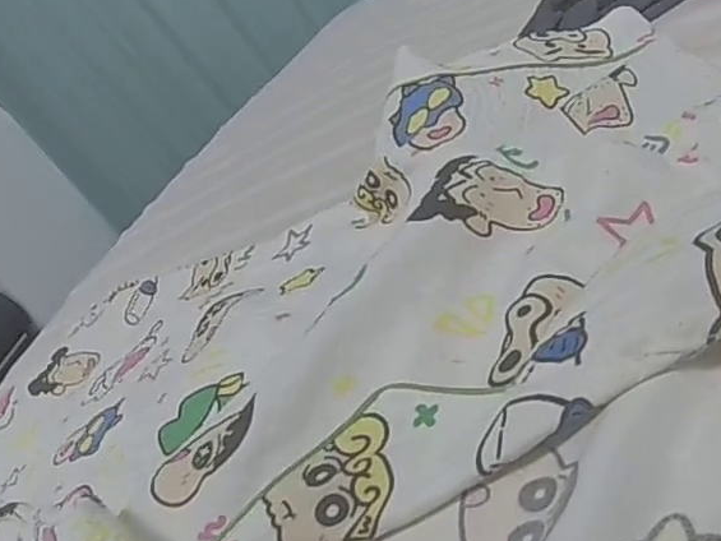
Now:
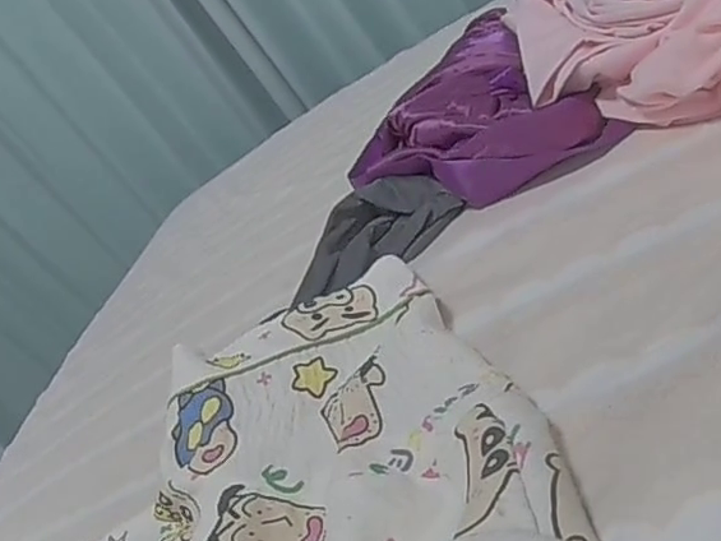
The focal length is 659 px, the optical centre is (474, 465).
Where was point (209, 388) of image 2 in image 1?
[437, 81]
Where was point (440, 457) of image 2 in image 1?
[702, 142]
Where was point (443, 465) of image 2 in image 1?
[705, 149]
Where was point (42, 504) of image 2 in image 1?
[198, 232]
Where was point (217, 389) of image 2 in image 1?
[446, 82]
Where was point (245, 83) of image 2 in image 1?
out of view
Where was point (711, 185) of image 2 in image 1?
out of view
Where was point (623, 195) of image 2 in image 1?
out of view
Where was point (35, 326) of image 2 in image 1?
[174, 121]
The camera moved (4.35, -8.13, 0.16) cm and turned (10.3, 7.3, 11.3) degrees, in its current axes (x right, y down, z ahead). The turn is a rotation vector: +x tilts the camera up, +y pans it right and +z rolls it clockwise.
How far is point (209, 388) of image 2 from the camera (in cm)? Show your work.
Same point in image 1: (437, 81)
Lens distortion: too large to triangulate
Depth by eye ≈ 30.8 cm
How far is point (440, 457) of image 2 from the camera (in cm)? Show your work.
Same point in image 1: (702, 142)
Lens distortion: too large to triangulate
Depth by eye ≈ 23.8 cm
